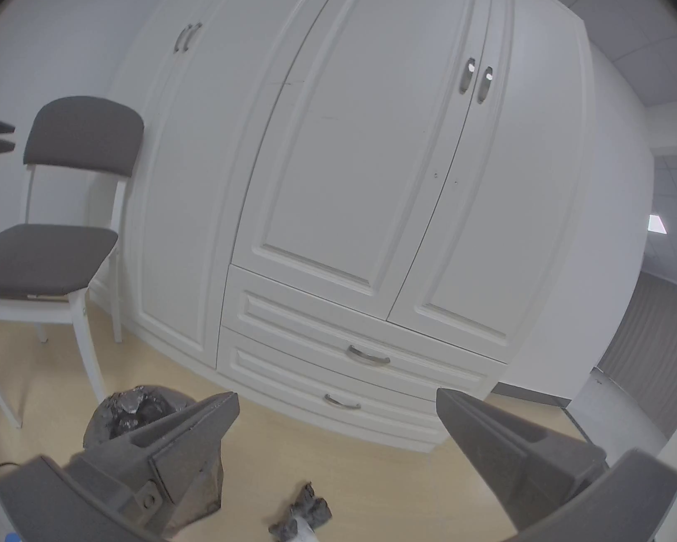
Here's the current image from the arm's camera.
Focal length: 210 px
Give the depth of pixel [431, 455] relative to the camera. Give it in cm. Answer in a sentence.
Relative to the camera, pixel [431, 455] sits at a depth of 59.2 cm.
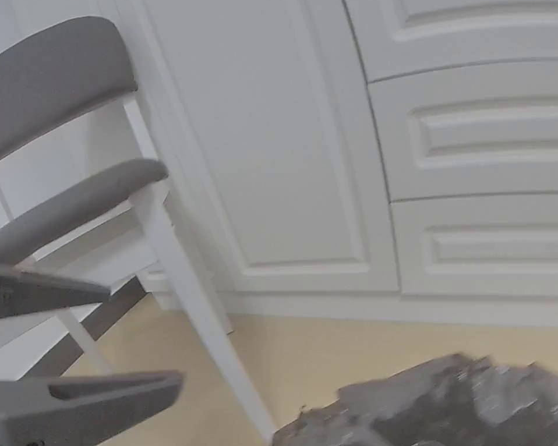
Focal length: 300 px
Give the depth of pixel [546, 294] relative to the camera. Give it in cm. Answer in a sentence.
Relative to the camera, pixel [546, 294] sits at a depth of 40.1 cm.
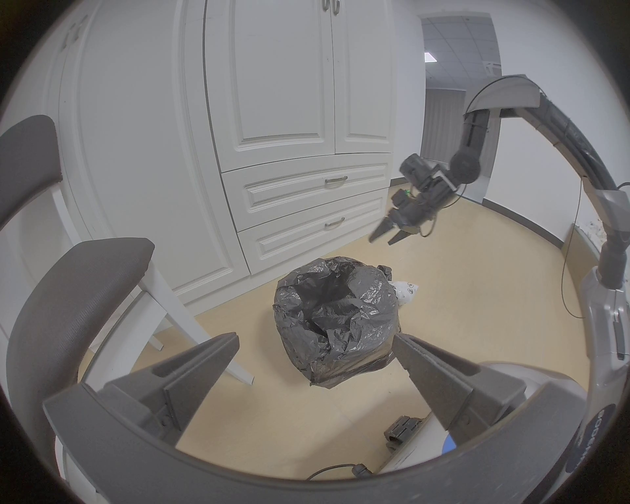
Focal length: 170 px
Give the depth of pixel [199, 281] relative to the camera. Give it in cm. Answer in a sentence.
Relative to the camera, pixel [199, 281] sits at a depth of 49.2 cm.
